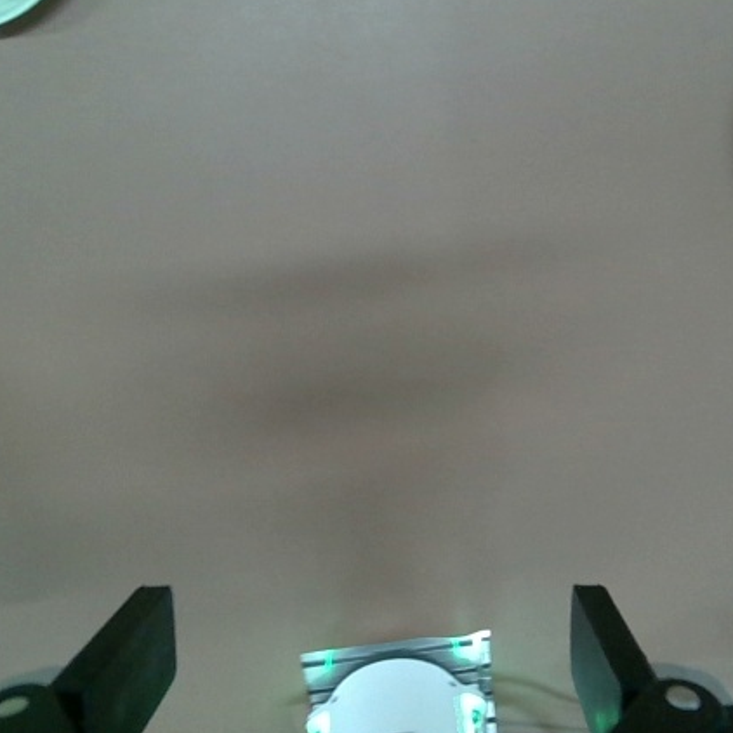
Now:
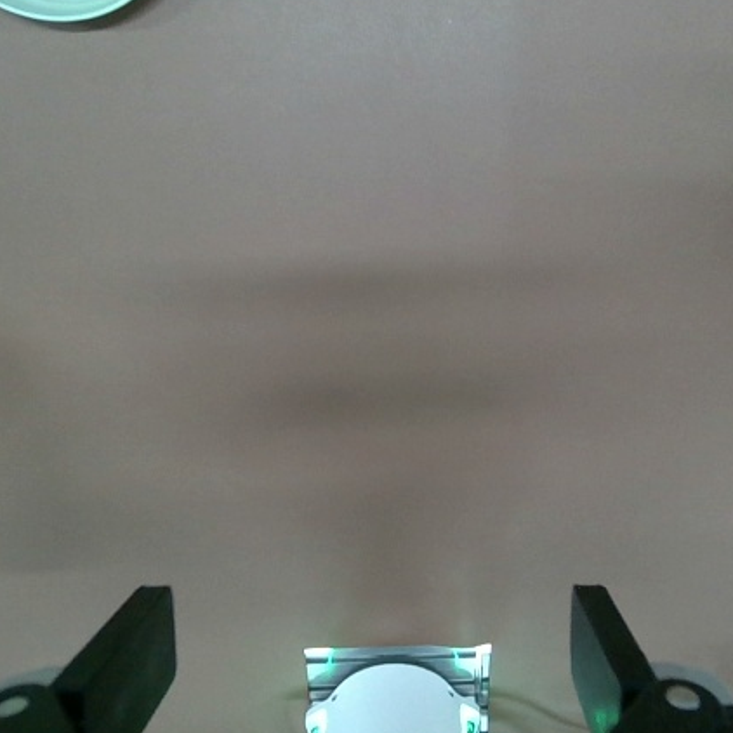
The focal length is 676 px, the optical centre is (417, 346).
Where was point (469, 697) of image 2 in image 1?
[472, 685]
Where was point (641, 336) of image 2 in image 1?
[607, 302]
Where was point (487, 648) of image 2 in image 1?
[485, 634]
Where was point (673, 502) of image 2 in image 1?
[657, 469]
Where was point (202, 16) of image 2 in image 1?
[115, 14]
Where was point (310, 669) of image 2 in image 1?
[307, 673]
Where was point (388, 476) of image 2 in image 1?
[364, 471]
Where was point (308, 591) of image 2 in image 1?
[296, 594]
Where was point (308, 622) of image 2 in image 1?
[302, 625]
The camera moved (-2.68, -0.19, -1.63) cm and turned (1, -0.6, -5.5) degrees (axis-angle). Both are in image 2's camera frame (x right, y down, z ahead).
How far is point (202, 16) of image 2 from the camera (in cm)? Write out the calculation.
Match in image 1: (115, 14)
Lens distortion: small
Corrected for the turn = (115, 14) rotated by (-1, 0.6, 5.5) degrees = (158, 3)
Parallax in x = 158 - 202 = -44 px
Pixels from centre = 158 - 417 = -259 px
Depth = (focal length * move right - pixels from centre * move ahead) / parallax = (676 * (-2.68) - (-259) * (-1.63)) / (-44) = (-1811.68 - 422.17) / (-44) = -2233.85 / (-44) = 50.8 cm
